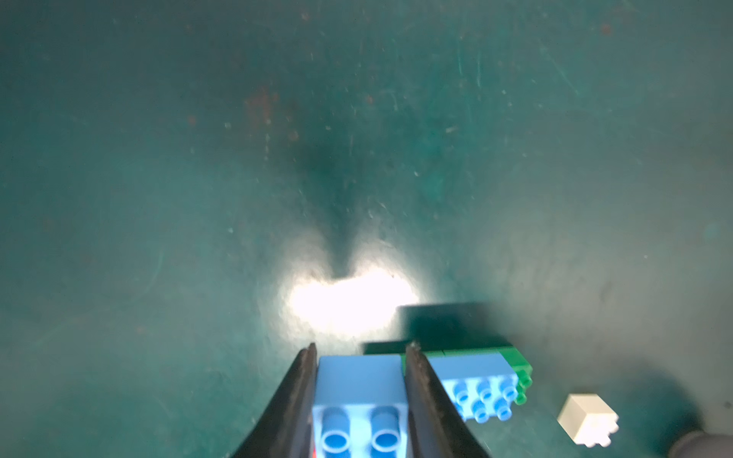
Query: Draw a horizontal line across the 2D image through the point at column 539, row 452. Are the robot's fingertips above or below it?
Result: Above.
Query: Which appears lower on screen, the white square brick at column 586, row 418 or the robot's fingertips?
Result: The white square brick at column 586, row 418.
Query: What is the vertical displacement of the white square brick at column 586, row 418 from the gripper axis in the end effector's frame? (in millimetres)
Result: 157 millimeters down.
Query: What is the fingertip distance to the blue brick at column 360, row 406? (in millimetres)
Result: 14 millimeters.
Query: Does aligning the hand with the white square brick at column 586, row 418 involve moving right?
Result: Yes.
